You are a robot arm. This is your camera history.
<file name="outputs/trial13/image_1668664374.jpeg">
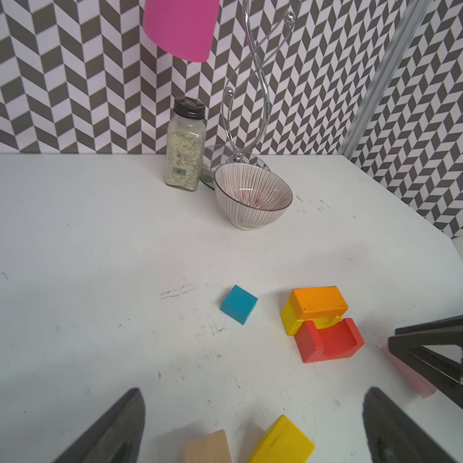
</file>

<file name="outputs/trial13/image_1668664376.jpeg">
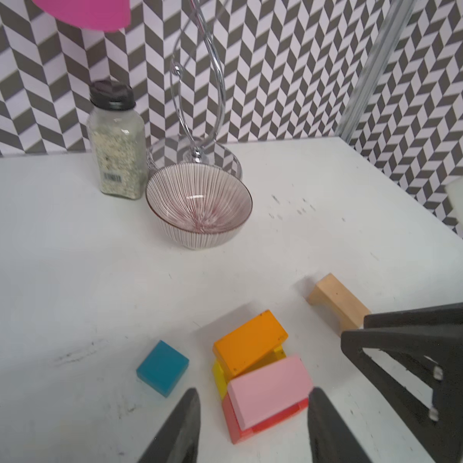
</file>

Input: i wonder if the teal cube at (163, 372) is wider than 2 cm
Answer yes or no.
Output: yes
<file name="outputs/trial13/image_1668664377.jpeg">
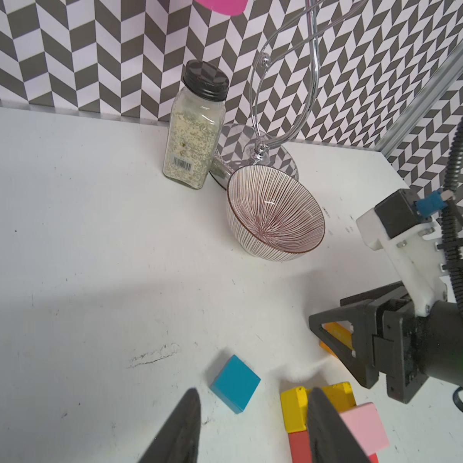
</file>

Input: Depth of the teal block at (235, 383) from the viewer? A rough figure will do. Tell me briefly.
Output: It's 21 cm away.
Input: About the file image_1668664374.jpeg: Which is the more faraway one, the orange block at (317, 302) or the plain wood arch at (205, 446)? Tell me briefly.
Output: I'd go with the orange block.
